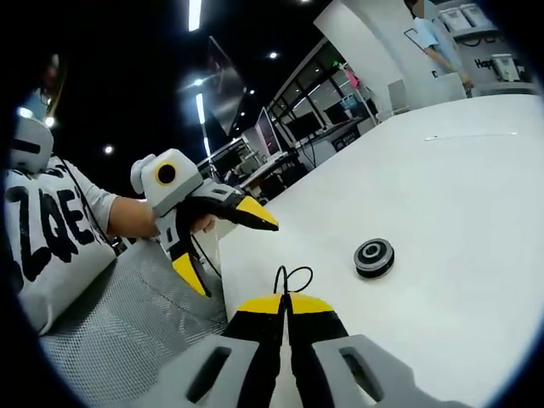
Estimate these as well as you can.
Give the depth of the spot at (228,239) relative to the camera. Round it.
The depth of the spot at (228,239) is 58 centimeters.
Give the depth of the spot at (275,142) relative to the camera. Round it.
The depth of the spot at (275,142) is 81 centimeters.
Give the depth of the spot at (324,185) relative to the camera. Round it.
The depth of the spot at (324,185) is 49 centimeters.
